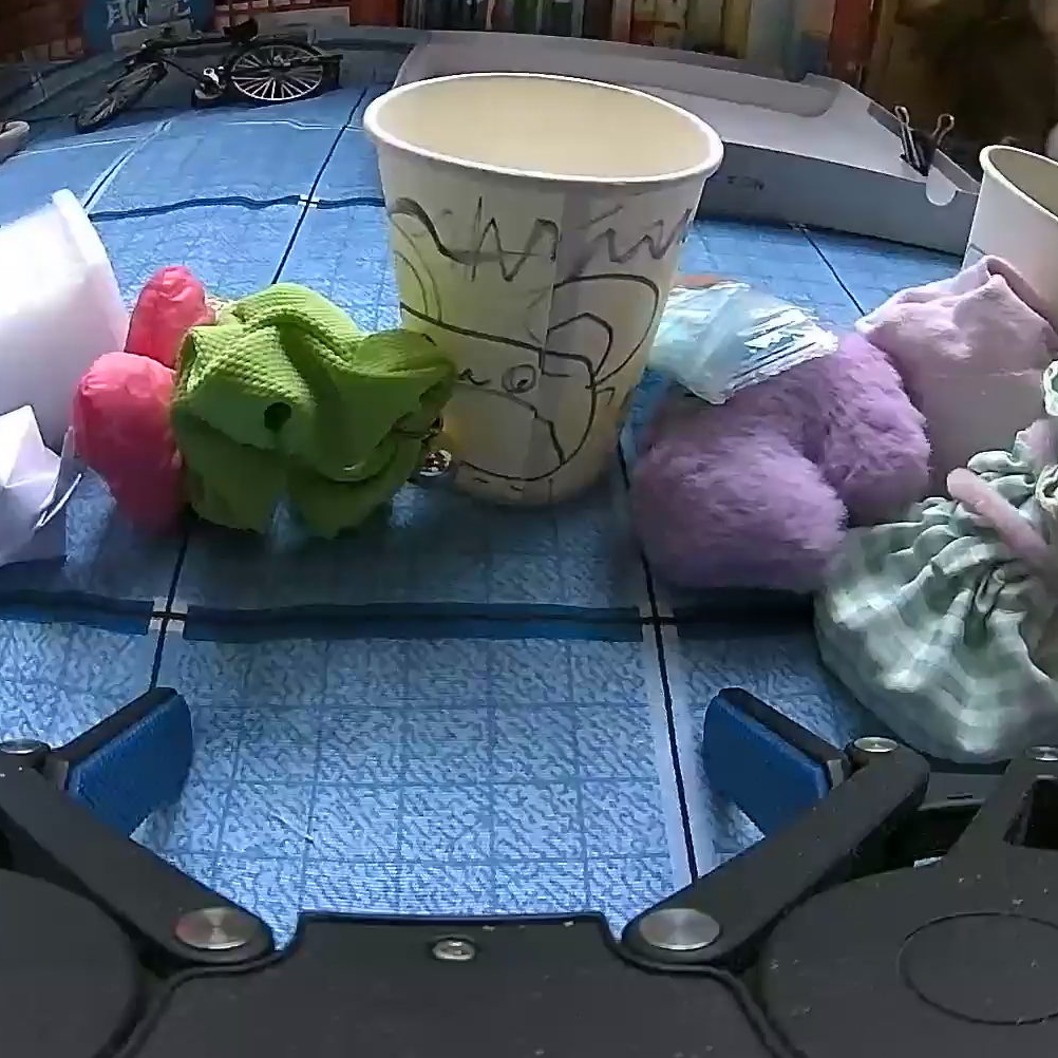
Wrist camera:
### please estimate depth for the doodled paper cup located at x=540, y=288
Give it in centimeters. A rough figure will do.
~15 cm.

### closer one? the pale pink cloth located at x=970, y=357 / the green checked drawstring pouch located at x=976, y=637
The green checked drawstring pouch.

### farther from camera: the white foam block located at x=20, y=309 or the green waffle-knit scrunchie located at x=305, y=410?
The white foam block.

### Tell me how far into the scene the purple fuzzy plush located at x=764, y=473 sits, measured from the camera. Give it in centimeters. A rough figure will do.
~16 cm.

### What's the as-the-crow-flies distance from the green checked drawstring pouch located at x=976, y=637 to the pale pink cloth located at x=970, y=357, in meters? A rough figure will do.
~0.07 m.

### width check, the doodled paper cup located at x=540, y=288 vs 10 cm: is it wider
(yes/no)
No.

